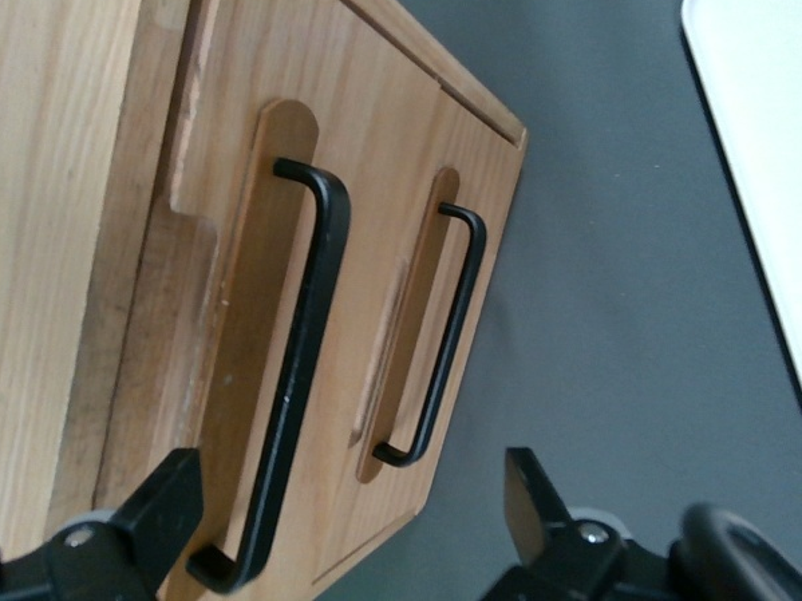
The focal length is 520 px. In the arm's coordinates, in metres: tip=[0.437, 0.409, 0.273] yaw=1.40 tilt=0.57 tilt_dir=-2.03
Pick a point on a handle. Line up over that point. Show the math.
Handle: pixel (220, 573)
Spot straight below the gripper: (569, 353)
Offset right in the image ~ -0.073 m
Offset up in the image ~ -0.061 m
Image right, in the arm's axes = (cos(yaw), sin(yaw)) = (cos(1.40), sin(1.40)) = (0.170, 0.985)
Image up, in the arm's axes = (-sin(yaw), cos(yaw)) = (-0.985, 0.170)
Move = offset right * image right + offset up * image up = -0.073 * (0.170, 0.985) + (-0.061) * (-0.985, 0.170) = (0.048, -0.082) m
New position = tip + move = (0.437, 0.409) + (0.048, -0.082) = (0.485, 0.327) m
Length of the move = sqrt(0.048**2 + (-0.082)**2) = 0.095 m
Lined up already (within 0.02 m)? 0.095 >= 0.02, so no
